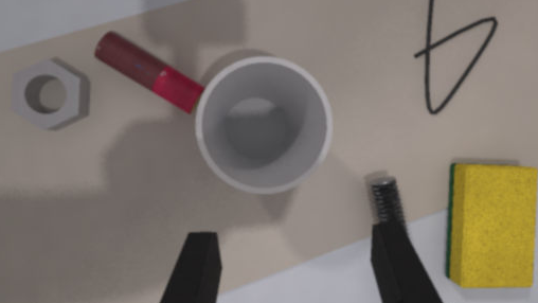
Q1. In a straight line, how far is the cup from the fingertips? Answer in centimeters.
A1. About 19.3 centimetres from the cup.

Q2. Tell the distance of the fingers tips to the battery. Answer in centimeters.
A2. roughly 19.7 centimetres

Q3. Current distance from fingertips to the nut? Answer in centimeters.
A3. Approximately 23.7 centimetres.

